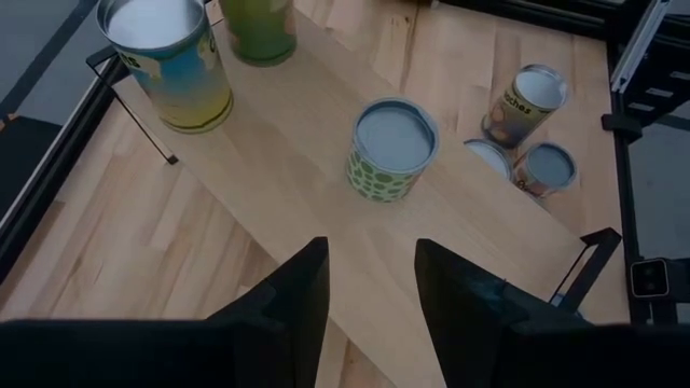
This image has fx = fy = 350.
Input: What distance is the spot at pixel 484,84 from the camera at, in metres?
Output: 0.543 metres.
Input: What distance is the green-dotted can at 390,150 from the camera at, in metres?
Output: 0.255 metres.
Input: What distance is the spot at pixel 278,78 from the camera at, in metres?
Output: 0.337 metres.
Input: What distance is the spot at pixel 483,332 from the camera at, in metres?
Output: 0.067 metres.
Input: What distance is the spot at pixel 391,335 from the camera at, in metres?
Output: 0.257 metres.
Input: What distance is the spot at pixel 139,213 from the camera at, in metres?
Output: 0.420 metres.
